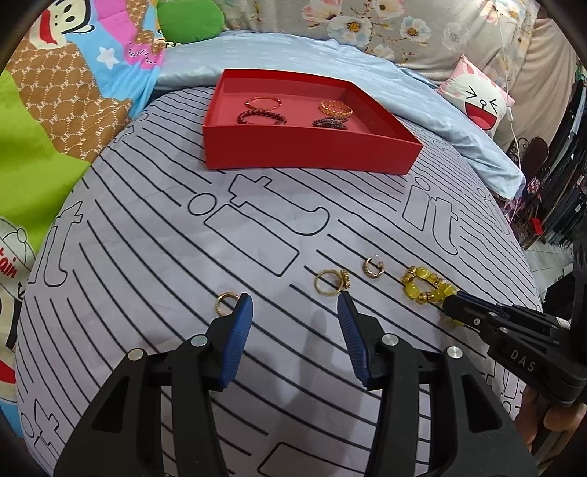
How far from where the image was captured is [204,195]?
18.7cm

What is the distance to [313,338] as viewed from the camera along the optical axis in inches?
5.35

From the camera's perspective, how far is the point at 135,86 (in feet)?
0.889

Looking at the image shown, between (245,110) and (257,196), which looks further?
(245,110)

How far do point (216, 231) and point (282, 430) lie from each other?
0.148m

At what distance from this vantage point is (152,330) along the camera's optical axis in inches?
4.62

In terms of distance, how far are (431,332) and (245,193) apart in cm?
20.1

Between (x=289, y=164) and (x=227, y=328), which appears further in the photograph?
(x=289, y=164)

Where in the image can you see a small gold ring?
[225, 302]

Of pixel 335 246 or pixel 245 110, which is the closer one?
pixel 335 246

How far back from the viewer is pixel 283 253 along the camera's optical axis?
6.62 inches

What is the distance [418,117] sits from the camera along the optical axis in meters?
0.403

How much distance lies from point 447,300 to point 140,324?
235mm

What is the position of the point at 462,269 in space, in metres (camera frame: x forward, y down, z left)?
(0.191, 0.033, -0.180)

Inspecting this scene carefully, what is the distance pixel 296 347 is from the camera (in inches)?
5.15

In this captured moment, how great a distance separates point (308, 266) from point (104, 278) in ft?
0.527

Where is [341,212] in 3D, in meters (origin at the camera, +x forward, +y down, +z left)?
(0.202, -0.024, -0.043)

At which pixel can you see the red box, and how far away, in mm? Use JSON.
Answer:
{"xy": [312, 146], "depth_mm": 205}

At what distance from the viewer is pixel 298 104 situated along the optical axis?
33.8 centimetres
